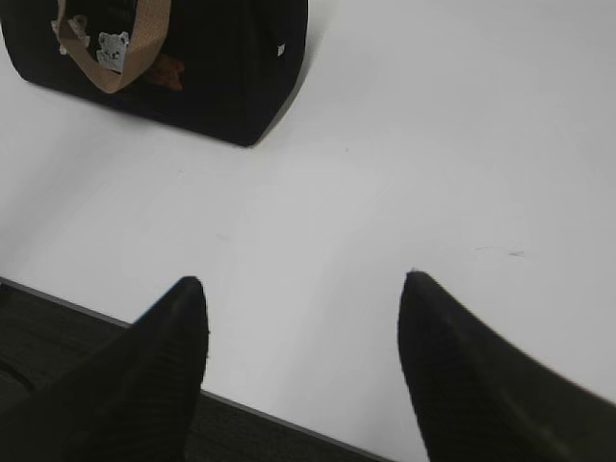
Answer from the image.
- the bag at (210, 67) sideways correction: left by 0.07 meters
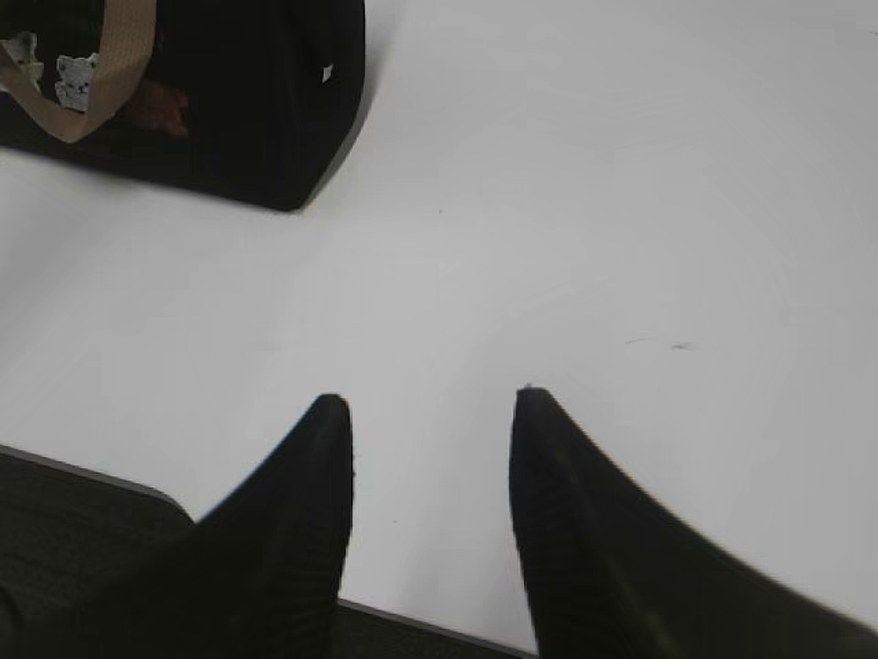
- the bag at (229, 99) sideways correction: left by 0.11 meters
